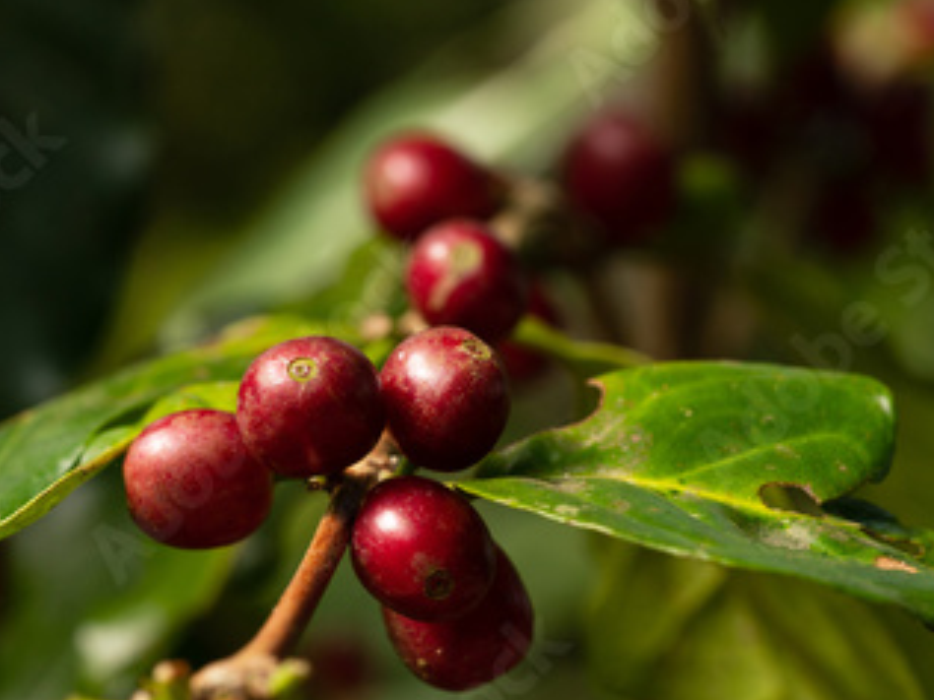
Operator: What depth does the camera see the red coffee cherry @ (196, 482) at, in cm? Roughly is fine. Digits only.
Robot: 22
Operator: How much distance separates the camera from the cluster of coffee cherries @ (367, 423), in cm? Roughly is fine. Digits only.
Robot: 22
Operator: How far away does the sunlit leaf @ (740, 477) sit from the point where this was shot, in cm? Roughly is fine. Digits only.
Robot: 23
